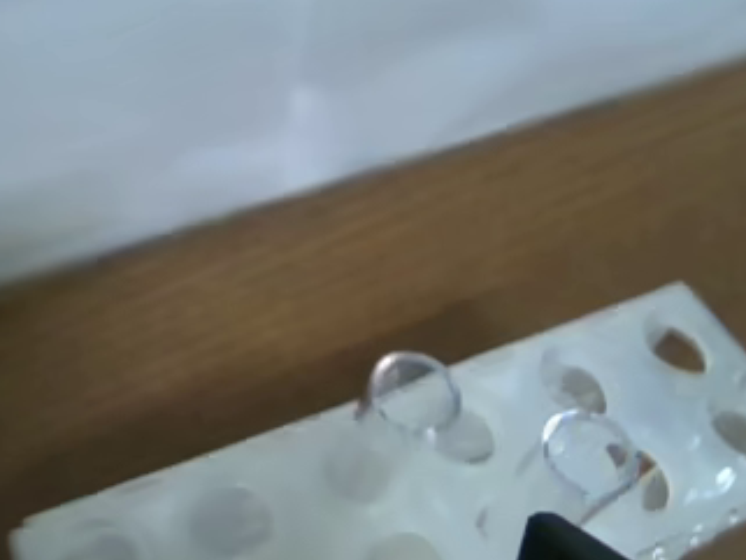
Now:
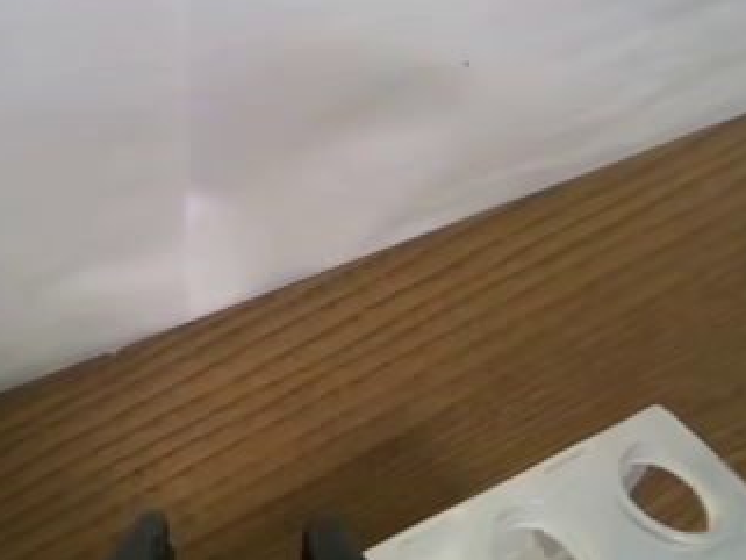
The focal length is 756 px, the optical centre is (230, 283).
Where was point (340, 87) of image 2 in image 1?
[434, 4]
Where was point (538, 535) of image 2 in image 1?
[573, 374]
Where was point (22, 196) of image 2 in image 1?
[164, 86]
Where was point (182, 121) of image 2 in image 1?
[299, 29]
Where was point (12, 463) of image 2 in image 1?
[138, 304]
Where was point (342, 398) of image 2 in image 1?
[408, 272]
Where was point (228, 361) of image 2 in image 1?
[313, 235]
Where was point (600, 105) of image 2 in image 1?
[664, 28]
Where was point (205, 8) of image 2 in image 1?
out of view
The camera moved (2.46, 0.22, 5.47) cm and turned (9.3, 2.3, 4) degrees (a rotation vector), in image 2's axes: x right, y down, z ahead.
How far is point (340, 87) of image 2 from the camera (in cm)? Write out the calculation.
Match in image 1: (434, 4)
Lens distortion: small
With the camera's turn undone = (434, 4) rotated by (-9.3, -2.3, -4) degrees = (379, 127)
Disparity in y = 127 - 87 = 40 px
Pixels from centre = 127 - 283 = -156 px
Depth = (focal length * move down - pixels from centre * move ahead) / disparity = (756 * 0.22 - (-156) * 5.47) / 40 = (166.32 - (-853.32)) / 40 = 1019.64 / 40 = 25.5 cm
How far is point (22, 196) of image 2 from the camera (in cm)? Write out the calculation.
Match in image 1: (164, 86)
Lens distortion: small
With the camera's turn undone = (164, 86) rotated by (-9.3, -2.3, -4) degrees = (126, 218)
Disparity in x = 126 - 22 = 104 px
Pixels from centre = 126 - 230 = -104 px
Depth = (focal length * move right - pixels from centre * move ahead) / disparity = (756 * 2.46 - (-104) * 5.47) / 104 = (1859.76 - (-568.88)) / 104 = 2428.64 / 104 = 23.4 cm
